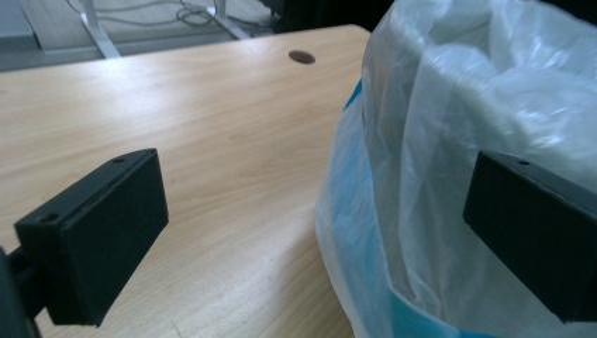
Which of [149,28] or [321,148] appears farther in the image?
[149,28]

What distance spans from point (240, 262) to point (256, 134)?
167 millimetres

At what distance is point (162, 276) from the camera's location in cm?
23.2

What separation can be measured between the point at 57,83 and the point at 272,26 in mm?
1982

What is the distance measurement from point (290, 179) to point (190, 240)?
0.121m

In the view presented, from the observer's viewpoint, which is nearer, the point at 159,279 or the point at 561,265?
the point at 561,265

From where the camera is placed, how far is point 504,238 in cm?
7.6

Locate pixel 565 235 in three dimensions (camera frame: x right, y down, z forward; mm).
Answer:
(53, 13, 60)

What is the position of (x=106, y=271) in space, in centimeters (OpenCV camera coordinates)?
(-4.2, 2.2, 6.6)

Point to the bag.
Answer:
[452, 141]

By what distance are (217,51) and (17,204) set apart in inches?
13.44

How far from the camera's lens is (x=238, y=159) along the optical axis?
1.096 ft

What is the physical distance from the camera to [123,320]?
207 mm

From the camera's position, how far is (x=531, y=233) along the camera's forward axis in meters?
0.068

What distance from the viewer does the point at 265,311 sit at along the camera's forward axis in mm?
231

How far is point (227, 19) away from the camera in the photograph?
2.000m

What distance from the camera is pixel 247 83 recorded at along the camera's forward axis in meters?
0.442

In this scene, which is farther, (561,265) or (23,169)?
(23,169)
